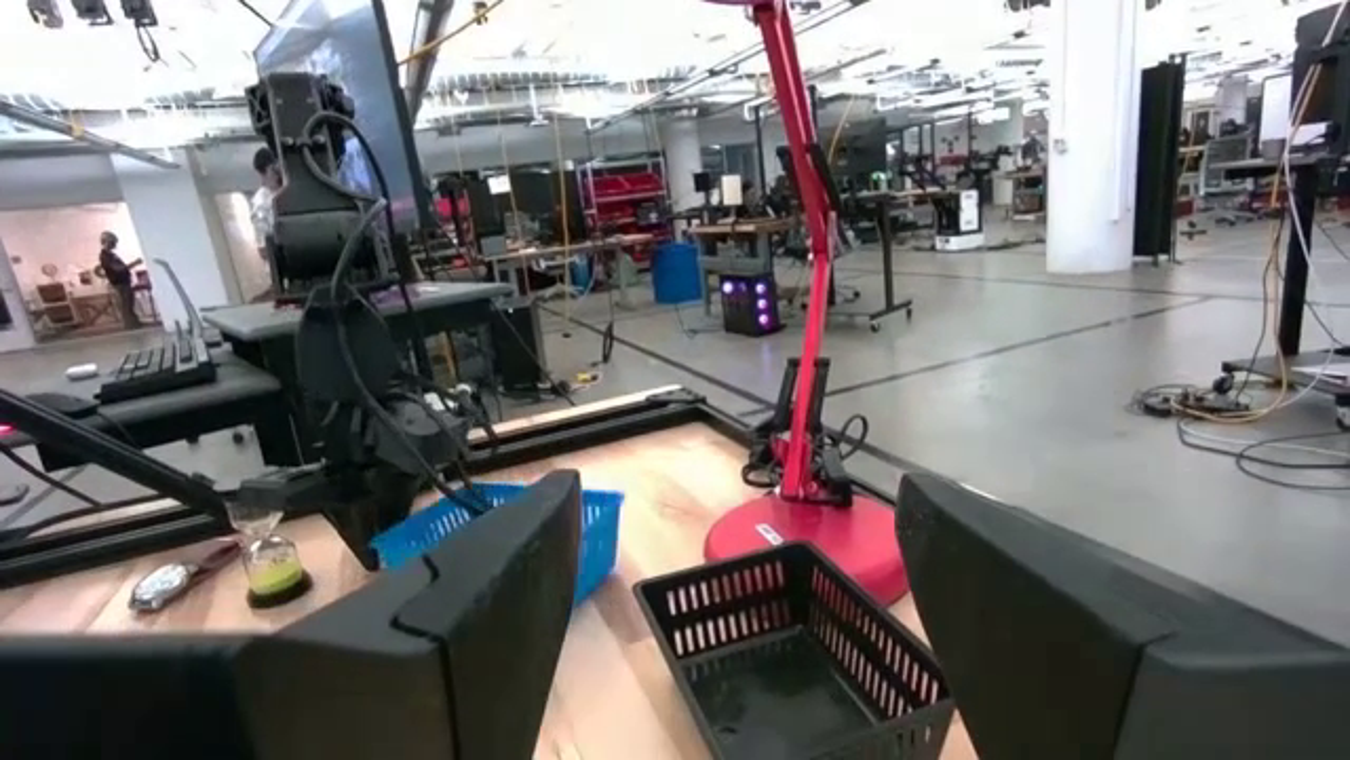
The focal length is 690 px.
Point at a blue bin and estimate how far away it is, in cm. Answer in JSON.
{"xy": [678, 288], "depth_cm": 570.1}
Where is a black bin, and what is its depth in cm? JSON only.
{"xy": [808, 678], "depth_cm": 37.9}
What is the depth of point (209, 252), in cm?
436.2
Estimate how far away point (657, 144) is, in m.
5.229
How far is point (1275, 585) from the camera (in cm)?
182.2
